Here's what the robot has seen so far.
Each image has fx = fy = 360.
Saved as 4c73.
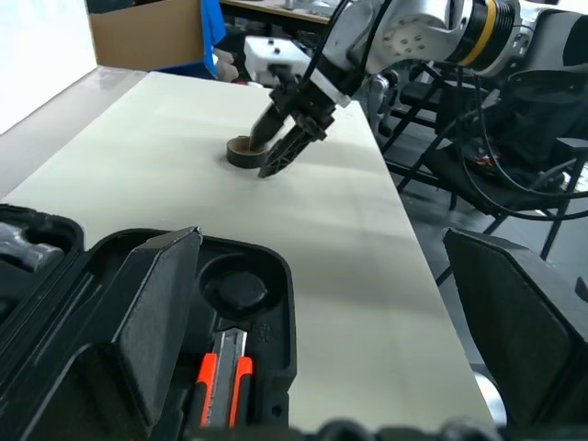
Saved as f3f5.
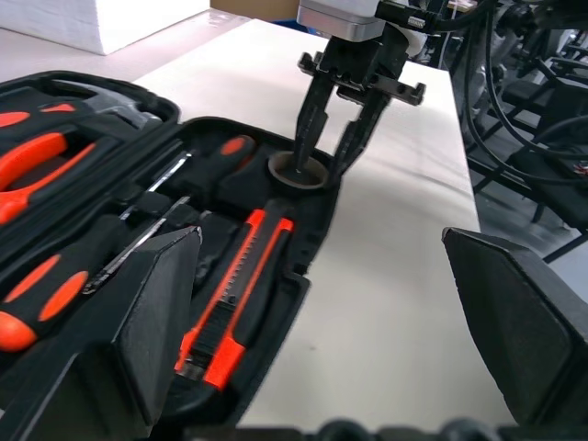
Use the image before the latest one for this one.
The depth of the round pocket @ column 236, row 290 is 24.6 centimetres.
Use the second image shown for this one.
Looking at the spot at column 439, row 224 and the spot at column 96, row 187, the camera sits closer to the spot at column 96, row 187.
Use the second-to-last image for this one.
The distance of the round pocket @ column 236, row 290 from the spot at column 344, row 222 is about 14.8 centimetres.
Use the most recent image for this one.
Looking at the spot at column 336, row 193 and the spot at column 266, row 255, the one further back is the spot at column 336, row 193.
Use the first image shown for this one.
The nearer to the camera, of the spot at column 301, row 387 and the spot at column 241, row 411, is the spot at column 241, row 411.
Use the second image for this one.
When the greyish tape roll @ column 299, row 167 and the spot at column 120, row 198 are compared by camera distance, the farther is the greyish tape roll @ column 299, row 167.
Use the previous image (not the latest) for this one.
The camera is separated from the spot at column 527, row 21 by 28.4 centimetres.
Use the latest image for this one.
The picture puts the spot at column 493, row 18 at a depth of 21.6 centimetres.
